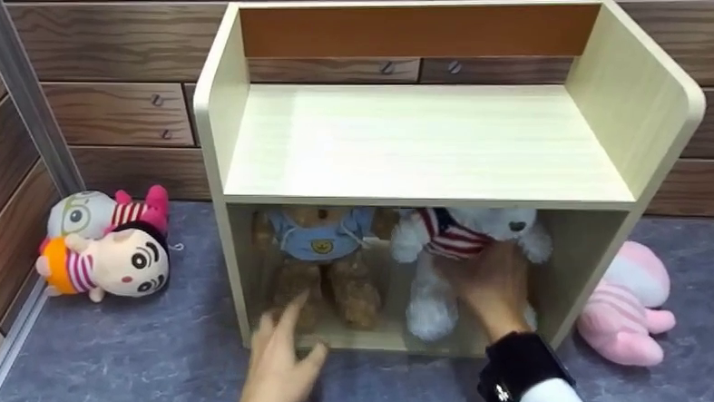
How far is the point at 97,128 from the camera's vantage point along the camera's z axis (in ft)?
2.512

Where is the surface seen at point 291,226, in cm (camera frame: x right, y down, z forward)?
(-8.9, 3.4, 65.4)

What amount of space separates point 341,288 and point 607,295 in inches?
13.57

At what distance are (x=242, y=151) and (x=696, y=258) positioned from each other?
28.89 inches

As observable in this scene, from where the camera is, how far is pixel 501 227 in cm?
56.8

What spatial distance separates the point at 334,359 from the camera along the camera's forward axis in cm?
66.6

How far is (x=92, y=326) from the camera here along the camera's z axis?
0.675 meters

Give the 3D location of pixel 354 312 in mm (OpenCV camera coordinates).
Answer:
(-6, 148, 661)

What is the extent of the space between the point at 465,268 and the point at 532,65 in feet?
1.000

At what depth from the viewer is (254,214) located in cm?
64.6

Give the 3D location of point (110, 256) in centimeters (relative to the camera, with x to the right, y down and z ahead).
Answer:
(-34.3, 7.8, 65.1)

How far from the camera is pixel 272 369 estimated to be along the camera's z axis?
49.1 cm

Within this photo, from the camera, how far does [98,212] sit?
0.735 metres

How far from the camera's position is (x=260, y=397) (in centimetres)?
47.2

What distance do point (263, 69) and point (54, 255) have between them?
39.7 centimetres

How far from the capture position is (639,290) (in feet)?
2.342
